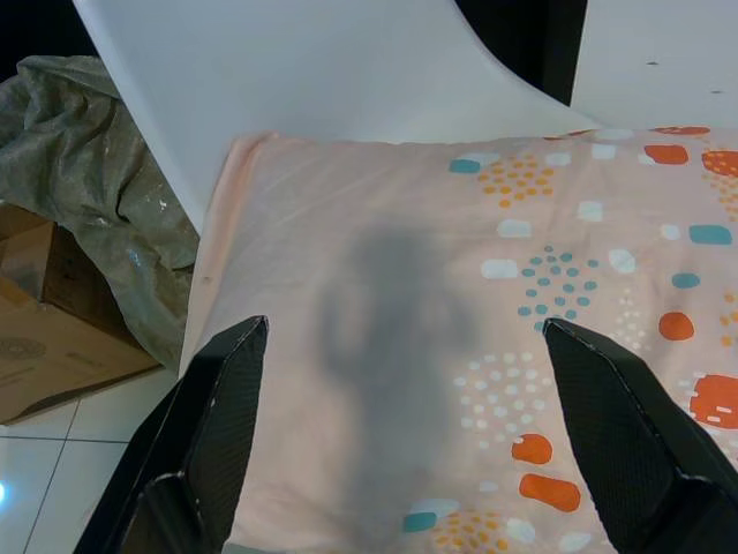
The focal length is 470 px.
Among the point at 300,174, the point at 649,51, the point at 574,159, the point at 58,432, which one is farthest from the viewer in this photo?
the point at 58,432

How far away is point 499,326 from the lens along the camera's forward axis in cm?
32.2

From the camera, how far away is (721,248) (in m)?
0.312

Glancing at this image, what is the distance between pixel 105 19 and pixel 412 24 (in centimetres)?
30.7

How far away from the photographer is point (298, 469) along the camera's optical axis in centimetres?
33.3

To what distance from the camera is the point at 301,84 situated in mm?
526

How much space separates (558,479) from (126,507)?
1.007 feet

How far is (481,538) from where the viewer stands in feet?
1.115

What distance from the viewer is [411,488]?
0.327 m

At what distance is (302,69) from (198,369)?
0.500 meters

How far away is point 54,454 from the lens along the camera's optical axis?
1024 mm

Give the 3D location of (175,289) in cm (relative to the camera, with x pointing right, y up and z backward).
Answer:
(-28.2, -2.4, -69.1)

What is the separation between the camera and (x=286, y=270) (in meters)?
0.387

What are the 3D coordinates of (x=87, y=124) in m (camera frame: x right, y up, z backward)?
(-0.337, 0.178, -0.566)

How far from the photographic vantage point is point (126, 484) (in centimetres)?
6.4

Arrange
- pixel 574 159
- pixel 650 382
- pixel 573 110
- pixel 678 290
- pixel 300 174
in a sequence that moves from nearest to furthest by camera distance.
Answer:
pixel 650 382 → pixel 678 290 → pixel 574 159 → pixel 300 174 → pixel 573 110

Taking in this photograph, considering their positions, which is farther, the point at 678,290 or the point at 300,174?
the point at 300,174

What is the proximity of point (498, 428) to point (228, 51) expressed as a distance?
43.0 centimetres

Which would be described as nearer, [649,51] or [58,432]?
[649,51]

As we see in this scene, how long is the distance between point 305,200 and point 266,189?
5.2 centimetres

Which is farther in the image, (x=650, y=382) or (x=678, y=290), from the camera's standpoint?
(x=678, y=290)

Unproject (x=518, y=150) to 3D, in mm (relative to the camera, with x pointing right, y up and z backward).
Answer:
(124, 101, -391)

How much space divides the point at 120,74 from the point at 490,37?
1.302 feet
